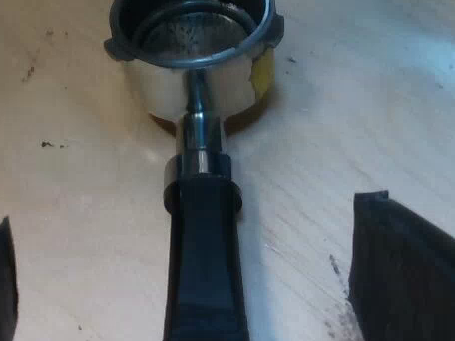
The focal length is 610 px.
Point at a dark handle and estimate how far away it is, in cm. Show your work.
Pixel: (205, 306)
Edges: (170, 261), (238, 261)
Span in pixels = 238 − 170 = 68 px
Actual span ≈ 2.0 cm
Distance from the camera = focal length × actual span / span in pixels = 610 × 2.0 / 68 = 17.9 cm
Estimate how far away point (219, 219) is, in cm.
18.6
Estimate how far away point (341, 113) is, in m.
0.235
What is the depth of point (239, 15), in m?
0.235
